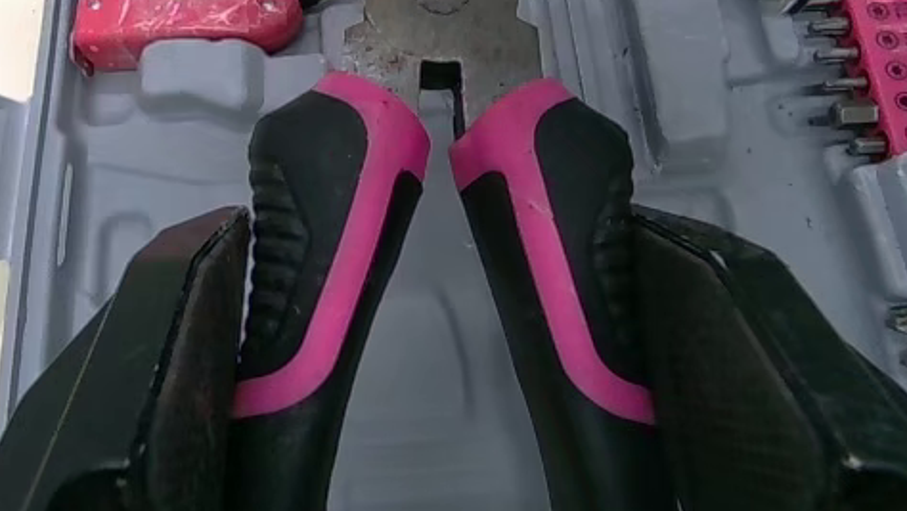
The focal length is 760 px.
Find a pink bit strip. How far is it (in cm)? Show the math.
Location: (498, 144)
Edge pixels: (503, 99), (580, 392)
Apparent span = sqrt((580 - 503)^2 + (392 - 99)^2) = 303 px
Actual span ≈ 3.4 cm
Depth = focal length * actual span / apparent span = 760 * 3.4 / 303 = 8.5 cm
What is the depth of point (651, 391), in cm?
7.8
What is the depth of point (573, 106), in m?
0.090
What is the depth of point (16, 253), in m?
0.172
